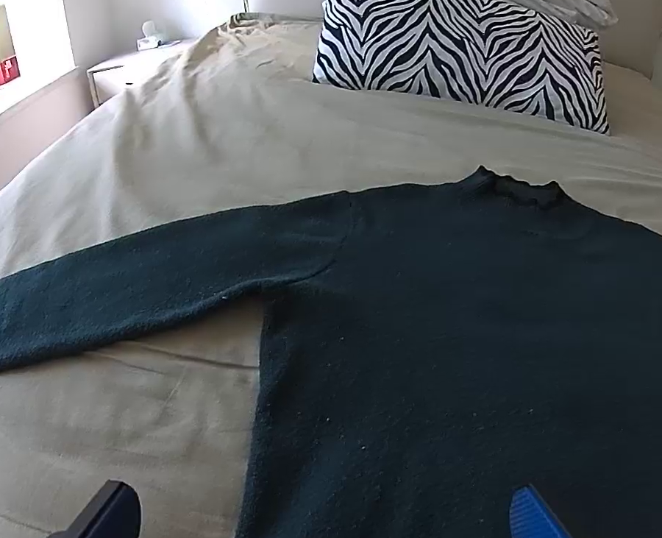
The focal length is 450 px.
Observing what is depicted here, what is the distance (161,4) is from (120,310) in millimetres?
2124

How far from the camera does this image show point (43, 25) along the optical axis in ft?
4.985

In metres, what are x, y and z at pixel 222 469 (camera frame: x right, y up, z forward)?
(-0.061, -0.110, 0.229)

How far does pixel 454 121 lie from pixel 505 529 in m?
0.616

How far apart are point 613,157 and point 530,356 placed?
1.800ft

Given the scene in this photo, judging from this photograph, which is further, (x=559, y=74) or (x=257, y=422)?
(x=559, y=74)

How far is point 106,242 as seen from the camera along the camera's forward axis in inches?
15.26

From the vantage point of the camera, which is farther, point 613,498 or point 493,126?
point 493,126

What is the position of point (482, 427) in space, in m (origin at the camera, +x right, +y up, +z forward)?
(0.091, -0.092, 0.249)

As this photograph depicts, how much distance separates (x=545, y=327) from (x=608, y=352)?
56mm

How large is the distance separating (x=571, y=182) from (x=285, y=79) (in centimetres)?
57.3

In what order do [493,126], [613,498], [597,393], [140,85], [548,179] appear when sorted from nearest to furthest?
[613,498]
[597,393]
[548,179]
[493,126]
[140,85]

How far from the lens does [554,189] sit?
0.476 metres

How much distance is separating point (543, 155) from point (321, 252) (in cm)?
42.0

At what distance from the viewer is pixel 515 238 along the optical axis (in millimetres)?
401

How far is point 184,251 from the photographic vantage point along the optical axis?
375 millimetres

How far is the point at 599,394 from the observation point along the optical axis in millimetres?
266

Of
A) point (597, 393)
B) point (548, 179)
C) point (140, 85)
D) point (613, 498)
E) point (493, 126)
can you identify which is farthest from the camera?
point (140, 85)

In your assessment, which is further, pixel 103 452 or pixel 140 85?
pixel 140 85

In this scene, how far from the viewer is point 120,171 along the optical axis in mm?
517

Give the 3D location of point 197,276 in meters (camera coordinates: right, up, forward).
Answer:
(-0.105, -0.004, 0.349)

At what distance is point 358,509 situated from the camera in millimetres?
209

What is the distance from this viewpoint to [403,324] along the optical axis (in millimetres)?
313
